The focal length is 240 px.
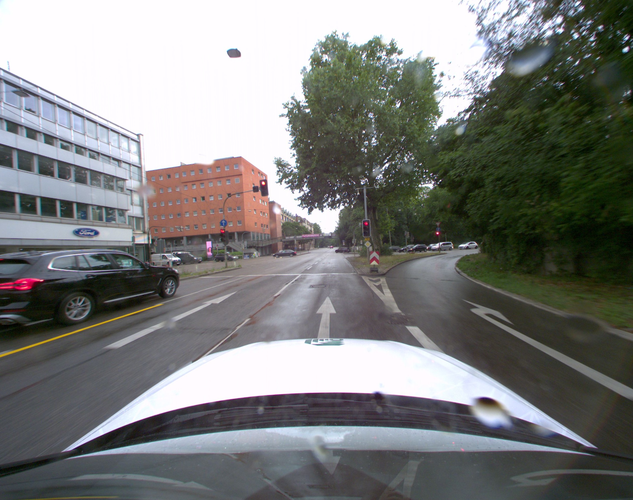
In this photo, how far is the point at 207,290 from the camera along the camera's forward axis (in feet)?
30.5

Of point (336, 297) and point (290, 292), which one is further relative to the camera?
point (290, 292)

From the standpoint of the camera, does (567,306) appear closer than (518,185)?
Yes

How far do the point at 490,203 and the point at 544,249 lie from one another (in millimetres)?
3853

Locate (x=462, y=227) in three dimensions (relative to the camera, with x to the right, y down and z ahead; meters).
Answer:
(7.96, -1.19, 13.30)

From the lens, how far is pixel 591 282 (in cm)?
785

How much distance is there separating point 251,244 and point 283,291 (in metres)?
63.5

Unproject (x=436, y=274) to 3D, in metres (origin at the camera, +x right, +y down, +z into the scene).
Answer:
(6.69, 1.47, 13.73)

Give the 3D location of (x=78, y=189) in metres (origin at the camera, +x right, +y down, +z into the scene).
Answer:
(-23.24, -5.57, 22.71)

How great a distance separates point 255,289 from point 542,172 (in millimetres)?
9951

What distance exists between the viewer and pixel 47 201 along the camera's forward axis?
75.0 feet

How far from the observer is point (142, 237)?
106ft

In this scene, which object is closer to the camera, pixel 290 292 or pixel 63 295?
pixel 63 295

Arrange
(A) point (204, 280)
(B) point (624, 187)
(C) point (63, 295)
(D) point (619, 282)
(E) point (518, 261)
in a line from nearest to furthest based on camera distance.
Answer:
(C) point (63, 295) → (B) point (624, 187) → (D) point (619, 282) → (E) point (518, 261) → (A) point (204, 280)

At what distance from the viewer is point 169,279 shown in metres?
7.99

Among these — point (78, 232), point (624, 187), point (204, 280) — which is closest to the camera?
point (624, 187)

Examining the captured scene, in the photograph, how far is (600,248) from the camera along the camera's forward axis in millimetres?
7305

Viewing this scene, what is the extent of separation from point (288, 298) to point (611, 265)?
1059 centimetres

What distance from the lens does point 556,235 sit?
33.4ft

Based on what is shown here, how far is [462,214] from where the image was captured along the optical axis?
14644mm

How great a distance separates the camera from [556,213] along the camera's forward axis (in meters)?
6.99

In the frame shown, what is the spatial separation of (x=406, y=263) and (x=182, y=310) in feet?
60.7

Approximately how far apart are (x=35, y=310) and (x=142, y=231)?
3459 centimetres
